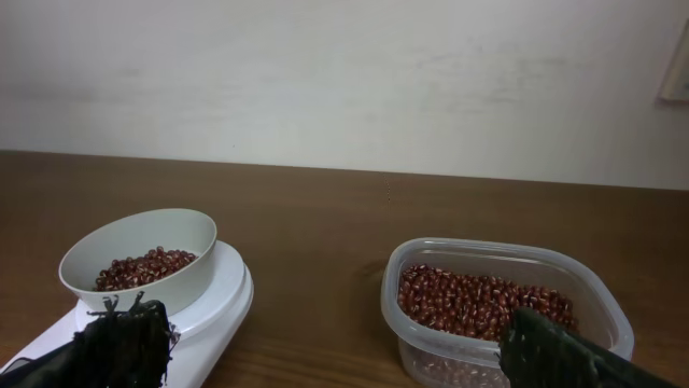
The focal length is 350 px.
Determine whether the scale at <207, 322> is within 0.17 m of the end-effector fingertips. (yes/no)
no

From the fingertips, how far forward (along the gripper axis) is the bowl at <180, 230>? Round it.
roughly 0.23 m

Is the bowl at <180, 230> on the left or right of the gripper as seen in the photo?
left

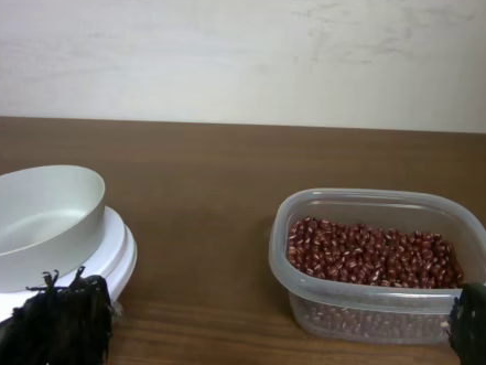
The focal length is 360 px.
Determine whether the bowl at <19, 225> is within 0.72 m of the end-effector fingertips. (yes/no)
yes

